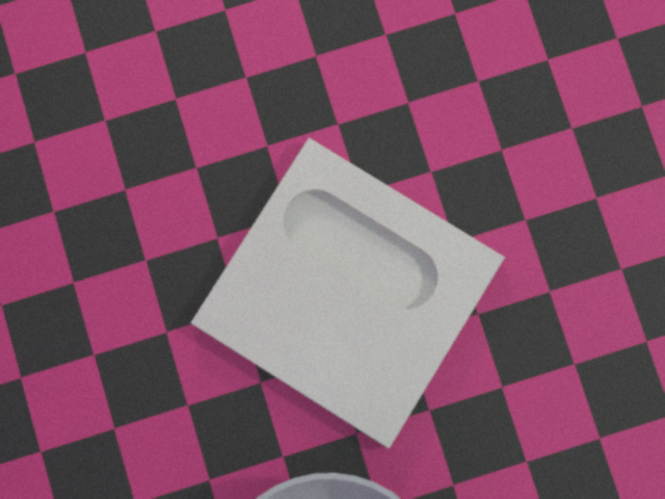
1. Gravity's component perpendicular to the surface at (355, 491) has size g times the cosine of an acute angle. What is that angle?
about 62°
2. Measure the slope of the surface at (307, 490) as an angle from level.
about 61°
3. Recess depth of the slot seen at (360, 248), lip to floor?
about 1 centimeter
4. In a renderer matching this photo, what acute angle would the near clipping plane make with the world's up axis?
about 84°
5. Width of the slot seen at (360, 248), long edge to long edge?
about 4 centimeters
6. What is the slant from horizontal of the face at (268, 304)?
about 0°
